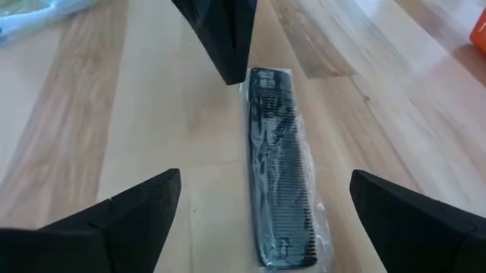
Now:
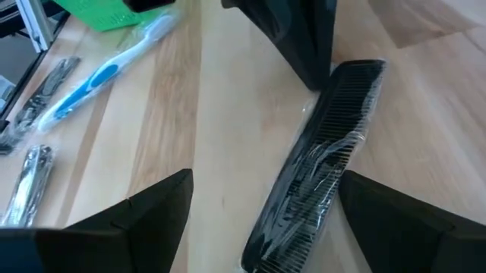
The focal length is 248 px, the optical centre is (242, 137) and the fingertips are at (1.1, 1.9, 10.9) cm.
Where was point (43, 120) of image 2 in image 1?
out of view
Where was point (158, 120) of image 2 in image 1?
[59, 104]
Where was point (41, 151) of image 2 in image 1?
out of view
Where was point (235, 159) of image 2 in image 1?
[156, 154]
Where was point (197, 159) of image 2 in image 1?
[109, 152]
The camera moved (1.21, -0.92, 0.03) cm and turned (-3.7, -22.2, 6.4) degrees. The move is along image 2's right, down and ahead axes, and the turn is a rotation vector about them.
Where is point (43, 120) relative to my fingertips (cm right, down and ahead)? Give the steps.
Same point in image 1: out of view, so can't triangulate
Depth ≈ 21.6 cm
Right of the camera ≈ -17.6 cm
Down from the camera ≈ -1.4 cm
Offset = (right, down, depth) − fingertips = (-17.6, -1.4, 21.6) − (1.1, 1.9, 10.9) = (-18.7, -3.3, 10.7) cm
Is that point where the fingertips would close? no
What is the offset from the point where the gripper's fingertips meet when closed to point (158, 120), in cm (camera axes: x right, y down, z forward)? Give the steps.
Same point in image 1: (59, 104)
Lens distortion: small
Without the rotation = (59, 104) rotated by (3.7, 22.2, -6.4) degrees = (175, 107)
Disparity in x = 175 − 158 = 17 px
Pixels from centre = 175 − 242 = -67 px
Depth = (focal length × move right − pixels from centre × move ahead) / disparity = (248 × 1.21 − (-67) × 0.03) / 17 = (300.08 − (-2.01)) / 17 = 302.09 / 17 = 17.8 cm
Right of the camera = (x − centre x) × depth / focal length = (158 − 242) × 17.8 / 248 = -6.0 cm
Down from the camera = (y − centre y) × depth / focal length = (120 − 137) × 17.8 / 248 = -1.2 cm
Offset = (right, down, depth) − fingertips = (-6.0, -1.2, 17.8) − (1.1, 1.9, 10.9) = (-7.1, -3.1, 6.9) cm
Is that point where the fingertips would close? no
